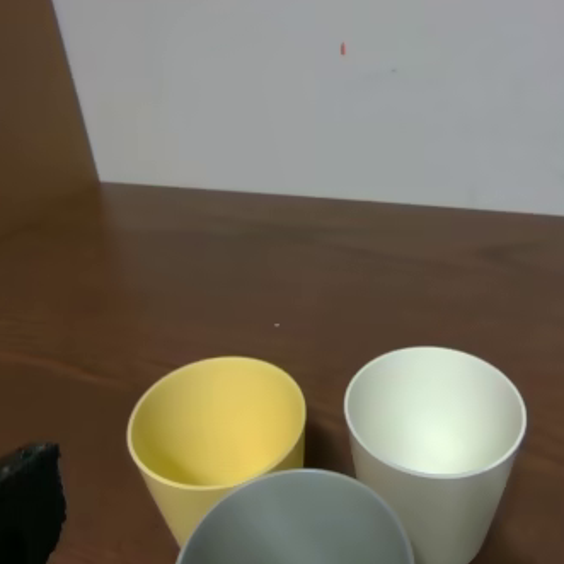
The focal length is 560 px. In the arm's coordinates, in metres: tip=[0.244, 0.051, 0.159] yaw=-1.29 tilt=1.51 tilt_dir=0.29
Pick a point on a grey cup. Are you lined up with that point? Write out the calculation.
Grey cup: at (293, 534)
Going straight down, the gripper lands: below the picture
Error right in the picture: about -0.016 m
Error up in the picture: about 0.078 m
Picture right, in the arm's axes = (cos(yaw), sin(yaw)) = (cos(-1.29), sin(-1.29)) = (0.277, -0.961)
Picture up, in the arm's axes = (-sin(yaw), cos(yaw)) = (0.961, 0.277)
Move = error right * picture right + error up * picture up = -0.016 * (0.277, -0.961) + 0.078 * (0.961, 0.277) = (0.071, 0.037) m
Target = tip + move = (0.244, 0.051) + (0.071, 0.037) = (0.315, 0.088) m
Distance to move = sqrt(0.071^2 + 0.037^2) = 0.080 m
Lined up (within 0.02 m)? 0.080 >= 0.02, so no
